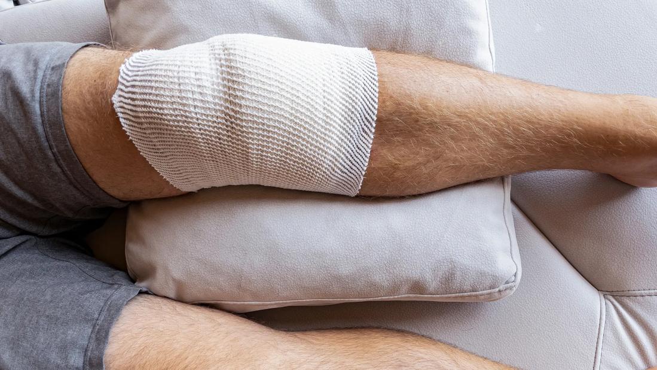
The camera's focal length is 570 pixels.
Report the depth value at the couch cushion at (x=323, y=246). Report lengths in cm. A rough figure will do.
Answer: 58
